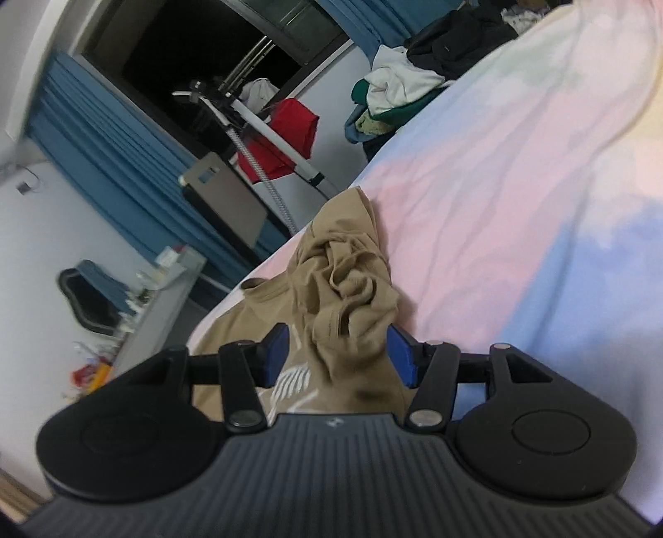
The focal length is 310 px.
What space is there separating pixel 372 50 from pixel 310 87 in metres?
0.366

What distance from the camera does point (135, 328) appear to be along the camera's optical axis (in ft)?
3.944

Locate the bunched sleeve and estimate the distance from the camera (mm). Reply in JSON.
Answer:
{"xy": [352, 285], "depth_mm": 250}

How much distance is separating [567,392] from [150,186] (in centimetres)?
202.0

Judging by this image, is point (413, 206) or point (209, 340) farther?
point (209, 340)

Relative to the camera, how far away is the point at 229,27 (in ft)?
4.396

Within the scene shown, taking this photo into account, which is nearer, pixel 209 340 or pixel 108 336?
pixel 209 340

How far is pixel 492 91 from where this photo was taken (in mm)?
333

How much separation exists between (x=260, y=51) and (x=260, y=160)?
0.990 m

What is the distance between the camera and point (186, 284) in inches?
62.52

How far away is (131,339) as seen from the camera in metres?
1.140

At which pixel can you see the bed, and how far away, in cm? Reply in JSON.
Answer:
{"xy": [518, 165], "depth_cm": 24.0}

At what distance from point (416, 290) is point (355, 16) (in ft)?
4.577

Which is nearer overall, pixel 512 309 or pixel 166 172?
pixel 512 309

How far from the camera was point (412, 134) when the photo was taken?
411 millimetres

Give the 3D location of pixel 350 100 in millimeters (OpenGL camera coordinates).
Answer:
(69, 788, -1402)

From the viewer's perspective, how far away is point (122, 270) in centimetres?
164.2

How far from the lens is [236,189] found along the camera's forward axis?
1.135 metres

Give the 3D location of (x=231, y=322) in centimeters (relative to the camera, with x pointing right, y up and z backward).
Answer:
(-16.9, -10.5, -47.2)
